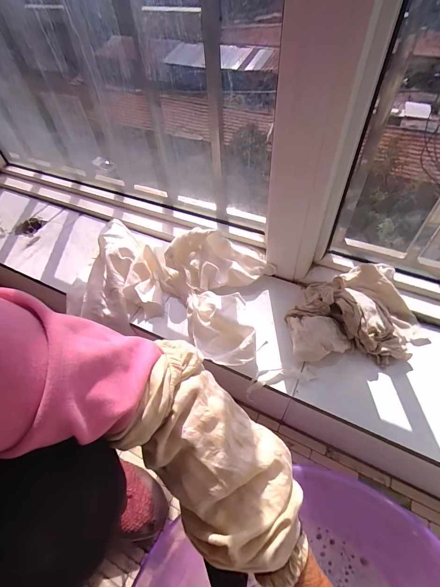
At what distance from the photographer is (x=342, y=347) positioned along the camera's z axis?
442mm

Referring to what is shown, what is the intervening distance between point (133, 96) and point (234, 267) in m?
0.408

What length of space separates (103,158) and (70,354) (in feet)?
2.503

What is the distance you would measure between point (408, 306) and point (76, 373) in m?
0.524

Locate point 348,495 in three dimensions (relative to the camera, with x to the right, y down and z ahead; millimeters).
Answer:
(158, 249, 359)

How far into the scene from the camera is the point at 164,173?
76.0cm

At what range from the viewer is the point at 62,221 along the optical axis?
0.729 meters

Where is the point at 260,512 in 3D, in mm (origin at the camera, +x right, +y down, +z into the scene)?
(31, 169, 224)

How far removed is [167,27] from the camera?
47.7 cm

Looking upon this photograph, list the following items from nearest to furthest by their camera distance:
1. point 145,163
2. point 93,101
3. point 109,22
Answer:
point 109,22 < point 93,101 < point 145,163

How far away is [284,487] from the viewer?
23.9 centimetres

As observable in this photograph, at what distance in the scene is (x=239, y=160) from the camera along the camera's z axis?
51.8 centimetres

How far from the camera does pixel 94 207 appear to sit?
0.733 meters

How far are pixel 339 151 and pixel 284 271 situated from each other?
0.751 ft

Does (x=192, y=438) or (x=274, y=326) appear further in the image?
(x=274, y=326)

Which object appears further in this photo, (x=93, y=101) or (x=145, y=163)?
(x=145, y=163)

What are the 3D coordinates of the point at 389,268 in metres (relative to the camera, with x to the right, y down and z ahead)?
(0.291, -0.043, 0.500)

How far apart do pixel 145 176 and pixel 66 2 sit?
347 mm

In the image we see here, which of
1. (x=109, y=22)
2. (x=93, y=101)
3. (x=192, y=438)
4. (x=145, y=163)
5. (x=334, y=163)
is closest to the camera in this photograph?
(x=192, y=438)

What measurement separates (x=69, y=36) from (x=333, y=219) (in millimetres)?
579

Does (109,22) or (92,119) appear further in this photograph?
(92,119)

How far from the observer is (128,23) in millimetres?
540

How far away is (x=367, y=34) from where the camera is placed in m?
0.277
